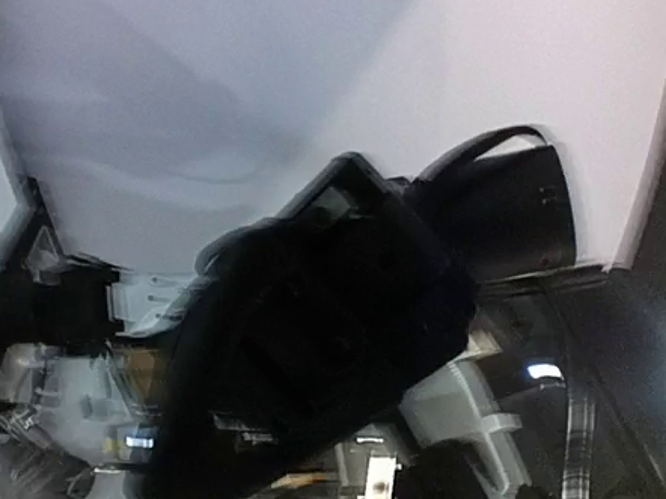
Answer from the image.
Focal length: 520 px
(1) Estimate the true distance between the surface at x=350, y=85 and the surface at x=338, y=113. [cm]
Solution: 3.7 cm
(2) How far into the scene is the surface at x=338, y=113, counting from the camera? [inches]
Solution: 22.5 in
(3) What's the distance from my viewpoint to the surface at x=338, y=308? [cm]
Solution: 13.4 cm
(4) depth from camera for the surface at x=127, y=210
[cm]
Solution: 63.3 cm
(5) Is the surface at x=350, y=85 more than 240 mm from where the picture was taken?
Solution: yes
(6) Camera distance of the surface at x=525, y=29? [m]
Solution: 0.520 m
